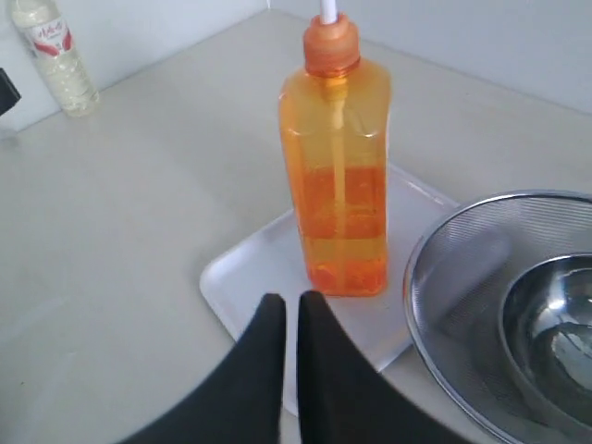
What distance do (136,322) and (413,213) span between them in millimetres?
310

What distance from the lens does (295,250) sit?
492 mm

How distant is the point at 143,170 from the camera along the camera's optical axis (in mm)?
645

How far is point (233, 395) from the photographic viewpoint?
7.1 cm

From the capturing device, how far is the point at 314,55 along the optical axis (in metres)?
0.281

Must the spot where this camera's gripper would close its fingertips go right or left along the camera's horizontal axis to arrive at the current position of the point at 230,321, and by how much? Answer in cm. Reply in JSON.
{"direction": "left", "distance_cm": 6.1}

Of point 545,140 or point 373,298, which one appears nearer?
point 373,298

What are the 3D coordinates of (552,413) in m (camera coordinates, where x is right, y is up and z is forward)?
(0.158, -0.131, 0.282)

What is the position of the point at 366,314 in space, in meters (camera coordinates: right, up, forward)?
(0.066, -0.106, 0.420)

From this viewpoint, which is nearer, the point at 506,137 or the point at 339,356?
the point at 339,356

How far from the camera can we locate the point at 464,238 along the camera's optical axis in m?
0.397

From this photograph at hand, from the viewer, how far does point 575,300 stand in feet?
1.130

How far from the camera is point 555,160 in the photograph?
1.738 ft

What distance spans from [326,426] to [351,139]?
0.834 ft

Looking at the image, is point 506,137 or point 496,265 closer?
point 496,265

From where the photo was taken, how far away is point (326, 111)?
0.296 metres

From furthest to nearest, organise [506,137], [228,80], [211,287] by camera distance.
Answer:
[228,80] → [506,137] → [211,287]

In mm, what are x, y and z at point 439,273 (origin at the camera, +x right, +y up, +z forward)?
(123, -63, 388)

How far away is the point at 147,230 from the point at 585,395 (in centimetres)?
45.5

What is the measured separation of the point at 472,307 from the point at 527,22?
387 mm

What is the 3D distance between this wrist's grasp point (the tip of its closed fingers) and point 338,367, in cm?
4.1

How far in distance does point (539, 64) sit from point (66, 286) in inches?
24.86

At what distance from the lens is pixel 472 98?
2.117ft

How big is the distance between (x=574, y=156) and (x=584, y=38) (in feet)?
0.453

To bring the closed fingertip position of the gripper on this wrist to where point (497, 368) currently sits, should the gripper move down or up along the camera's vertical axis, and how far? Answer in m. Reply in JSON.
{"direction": "down", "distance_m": 0.092}

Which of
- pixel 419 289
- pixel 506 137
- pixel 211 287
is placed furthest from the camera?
pixel 506 137

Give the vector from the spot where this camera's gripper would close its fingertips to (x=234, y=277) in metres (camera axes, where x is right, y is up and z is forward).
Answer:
(-0.063, -0.049, 0.358)
